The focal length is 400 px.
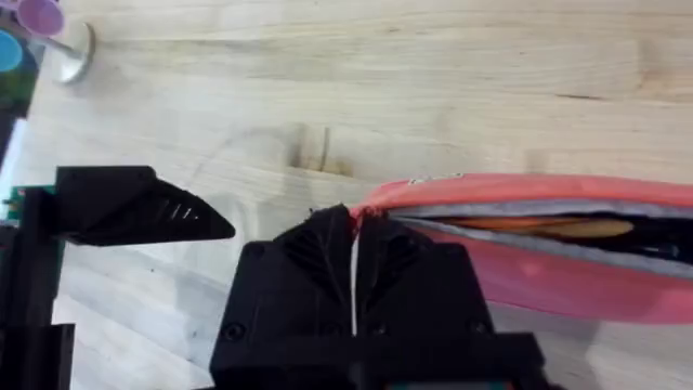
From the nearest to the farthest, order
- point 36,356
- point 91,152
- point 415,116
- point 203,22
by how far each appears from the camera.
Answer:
point 36,356, point 415,116, point 203,22, point 91,152

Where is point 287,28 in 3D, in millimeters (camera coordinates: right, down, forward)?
(-71, -178, 439)

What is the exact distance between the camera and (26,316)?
20.0cm

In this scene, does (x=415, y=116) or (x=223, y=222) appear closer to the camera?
(x=223, y=222)

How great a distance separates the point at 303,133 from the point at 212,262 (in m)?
0.174

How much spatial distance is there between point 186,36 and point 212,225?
358 mm

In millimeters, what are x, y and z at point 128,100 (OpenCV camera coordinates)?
(-308, -123, 546)

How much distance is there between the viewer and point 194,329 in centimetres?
43.2

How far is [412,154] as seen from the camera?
35.2cm

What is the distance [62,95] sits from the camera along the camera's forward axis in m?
0.622

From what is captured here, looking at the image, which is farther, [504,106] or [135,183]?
[504,106]

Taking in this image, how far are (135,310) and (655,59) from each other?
1.860ft

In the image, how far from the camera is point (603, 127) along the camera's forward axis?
11.42 inches

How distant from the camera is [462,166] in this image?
0.331 meters

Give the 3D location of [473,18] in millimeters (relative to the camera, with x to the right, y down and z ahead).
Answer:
(107, -149, 347)

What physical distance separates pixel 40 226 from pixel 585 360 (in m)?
0.349

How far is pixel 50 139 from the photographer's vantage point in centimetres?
61.9

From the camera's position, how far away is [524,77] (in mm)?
320

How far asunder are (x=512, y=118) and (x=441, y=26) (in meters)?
0.110

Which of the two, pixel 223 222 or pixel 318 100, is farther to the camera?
pixel 318 100

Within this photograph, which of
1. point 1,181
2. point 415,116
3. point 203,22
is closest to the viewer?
point 415,116

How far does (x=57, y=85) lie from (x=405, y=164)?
1.995 feet

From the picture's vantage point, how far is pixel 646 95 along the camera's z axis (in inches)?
11.06
